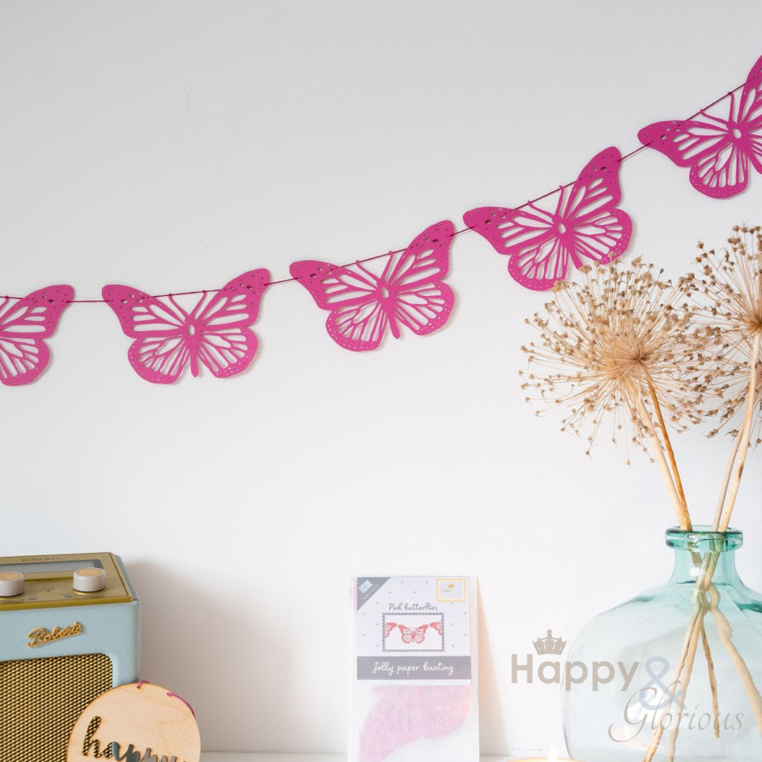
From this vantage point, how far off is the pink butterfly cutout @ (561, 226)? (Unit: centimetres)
Approx. 110.9 cm.
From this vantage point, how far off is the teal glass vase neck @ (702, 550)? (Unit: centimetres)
Approx. 96.3 cm.
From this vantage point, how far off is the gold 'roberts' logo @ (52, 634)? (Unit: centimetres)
Approx. 93.1 cm.
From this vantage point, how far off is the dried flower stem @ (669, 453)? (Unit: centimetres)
Approx. 97.7 cm.
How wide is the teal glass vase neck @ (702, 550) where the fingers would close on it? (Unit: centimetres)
Approx. 5.7 cm.
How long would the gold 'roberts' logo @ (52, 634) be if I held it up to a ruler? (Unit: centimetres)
Approx. 4.6 cm.
